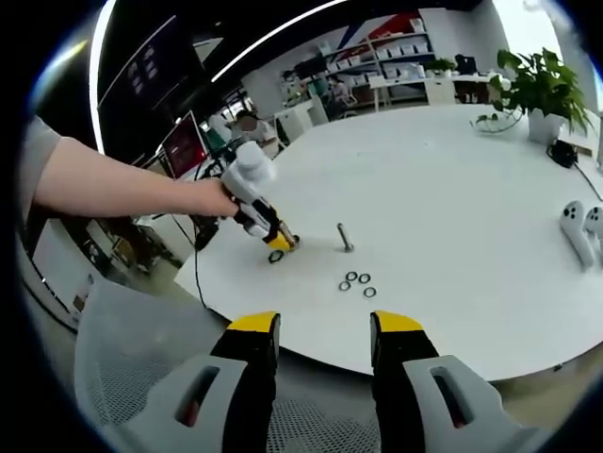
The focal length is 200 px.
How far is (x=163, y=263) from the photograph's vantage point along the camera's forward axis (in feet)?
8.270

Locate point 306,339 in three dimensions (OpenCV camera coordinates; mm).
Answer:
(-15, 162, 254)

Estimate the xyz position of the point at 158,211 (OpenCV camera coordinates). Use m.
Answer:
(-0.225, -0.020, 0.217)

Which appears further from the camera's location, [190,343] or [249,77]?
[249,77]

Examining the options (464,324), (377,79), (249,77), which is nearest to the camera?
(464,324)

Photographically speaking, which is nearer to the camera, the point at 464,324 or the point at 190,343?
the point at 464,324

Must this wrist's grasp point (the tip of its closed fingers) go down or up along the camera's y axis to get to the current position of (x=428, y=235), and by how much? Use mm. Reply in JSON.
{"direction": "up", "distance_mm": 40}

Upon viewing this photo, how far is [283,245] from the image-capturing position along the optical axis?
1.229 feet

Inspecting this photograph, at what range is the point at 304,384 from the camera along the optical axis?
0.205 m

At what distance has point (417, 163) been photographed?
46.4 centimetres

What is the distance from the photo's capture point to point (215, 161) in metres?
0.714

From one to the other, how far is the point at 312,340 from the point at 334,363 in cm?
4.9

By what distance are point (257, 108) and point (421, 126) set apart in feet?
18.917

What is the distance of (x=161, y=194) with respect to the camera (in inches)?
8.19

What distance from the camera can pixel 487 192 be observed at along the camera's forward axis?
0.978ft

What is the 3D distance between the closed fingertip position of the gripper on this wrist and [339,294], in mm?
172

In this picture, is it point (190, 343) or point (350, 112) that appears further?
point (350, 112)

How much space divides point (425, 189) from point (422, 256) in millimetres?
180

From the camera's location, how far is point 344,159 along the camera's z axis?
2.111 ft

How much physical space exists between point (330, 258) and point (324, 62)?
4266 mm

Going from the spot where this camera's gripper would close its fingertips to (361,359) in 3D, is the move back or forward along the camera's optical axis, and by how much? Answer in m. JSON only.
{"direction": "forward", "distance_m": 0.078}

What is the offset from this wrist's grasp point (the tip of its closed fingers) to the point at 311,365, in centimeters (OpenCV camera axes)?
(-1.9, 13.5, 9.7)

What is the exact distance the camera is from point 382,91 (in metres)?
3.991

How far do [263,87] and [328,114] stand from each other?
2522mm

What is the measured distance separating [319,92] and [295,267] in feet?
14.381

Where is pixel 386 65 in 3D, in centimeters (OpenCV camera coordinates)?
(177.8, -410.6, 364.4)

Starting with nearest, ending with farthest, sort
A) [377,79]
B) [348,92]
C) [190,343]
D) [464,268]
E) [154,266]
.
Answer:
[464,268] < [190,343] < [377,79] < [154,266] < [348,92]
